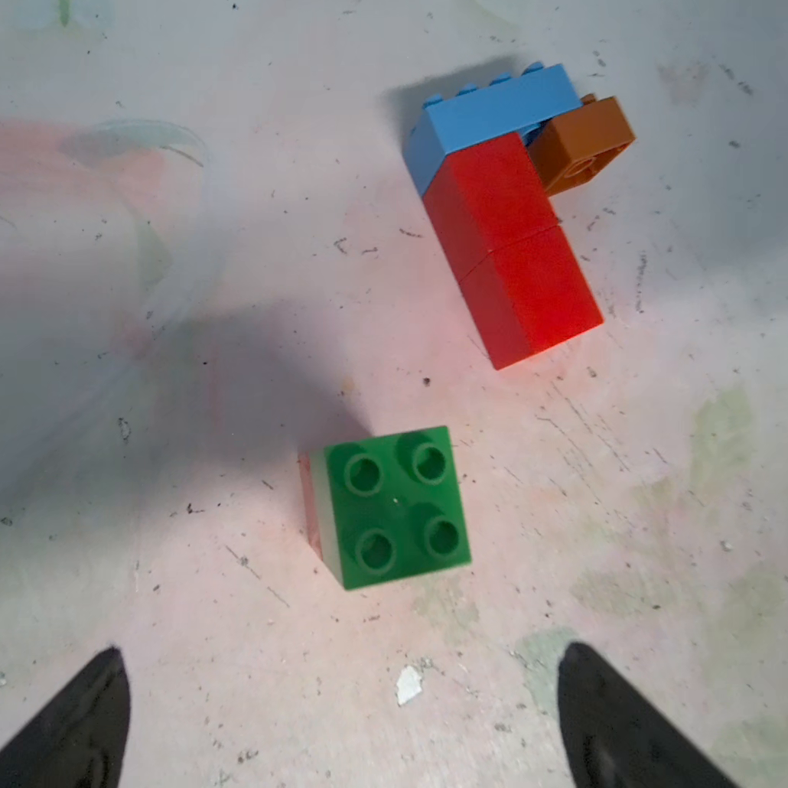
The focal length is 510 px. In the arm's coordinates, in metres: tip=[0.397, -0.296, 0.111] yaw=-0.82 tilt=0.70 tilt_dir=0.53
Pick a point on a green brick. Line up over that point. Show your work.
Green brick: pixel (382, 496)
Going straight down, the gripper lands at: (296, 566)
Offset right in the picture ≈ 0.014 m
Offset up in the picture ≈ 0.025 m
Picture right, in the arm's axes = (cos(yaw), sin(yaw)) = (cos(-0.82), sin(-0.82)) = (0.682, -0.731)
Picture up, in the arm's axes = (-sin(yaw), cos(yaw)) = (0.731, 0.682)
Move = offset right * picture right + offset up * picture up = 0.014 * (0.682, -0.731) + 0.025 * (0.731, 0.682) = (0.028, 0.007) m
New position = tip + move = (0.397, -0.296) + (0.028, 0.007) = (0.425, -0.289) m
Length of the move = sqrt(0.028^2 + 0.007^2) = 0.029 m
Lined up already (within 0.02 m)? 0.029 >= 0.02, so no
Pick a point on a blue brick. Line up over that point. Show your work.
Blue brick: pixel (515, 104)
Going straight down, the gripper lands at: (296, 566)
Offset right in the picture ≈ 0.080 m
Offset up in the picture ≈ 0.162 m
Picture right, in the arm's axes = (cos(yaw), sin(yaw)) = (cos(-0.82), sin(-0.82)) = (0.682, -0.731)
Picture up, in the arm's axes = (-sin(yaw), cos(yaw)) = (0.731, 0.682)
Move = offset right * picture right + offset up * picture up = 0.080 * (0.682, -0.731) + 0.162 * (0.731, 0.682) = (0.173, 0.052) m
New position = tip + move = (0.397, -0.296) + (0.173, 0.052) = (0.570, -0.244) m
Length of the move = sqrt(0.173^2 + 0.052^2) = 0.181 m
Lined up already (within 0.02 m)? 0.181 >= 0.02, so no
